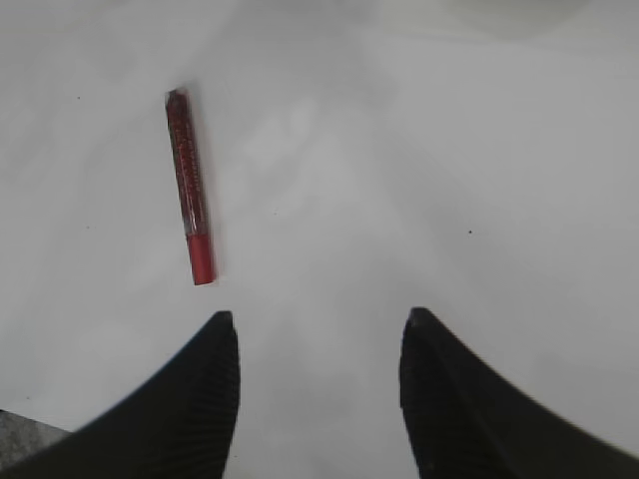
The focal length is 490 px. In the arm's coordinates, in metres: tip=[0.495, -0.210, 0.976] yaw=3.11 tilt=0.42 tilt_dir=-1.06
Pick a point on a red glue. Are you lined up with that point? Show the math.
Red glue: pixel (190, 198)
Where the gripper would land: (378, 238)
Error right in the picture ~ -0.121 m
Error up in the picture ~ 0.025 m
Picture right, in the arm's axes = (cos(yaw), sin(yaw)) = (cos(3.11), sin(3.11)) = (-1.000, 0.032)
Picture up, in the arm's axes = (-sin(yaw), cos(yaw)) = (-0.032, -1.000)
Move = error right * picture right + error up * picture up = -0.121 * (-1.000, 0.032) + 0.025 * (-0.032, -1.000) = (0.120, -0.029) m
Target = tip + move = (0.495, -0.210) + (0.120, -0.029) = (0.615, -0.239) m
Distance to move = sqrt(0.120**2 + (-0.029)**2) = 0.123 m
Lined up (within 0.02 m)? 0.123 >= 0.02, so no
